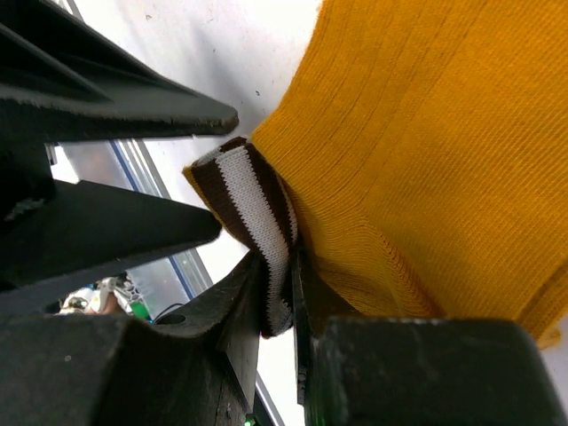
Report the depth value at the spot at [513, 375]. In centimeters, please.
Around 3.1 cm
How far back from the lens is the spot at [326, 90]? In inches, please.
Around 3.8 in
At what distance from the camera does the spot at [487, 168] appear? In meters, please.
Around 0.072 m
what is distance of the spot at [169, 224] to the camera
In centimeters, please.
Around 14.0 cm
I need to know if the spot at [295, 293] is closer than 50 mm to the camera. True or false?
False
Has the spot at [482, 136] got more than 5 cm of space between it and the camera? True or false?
True
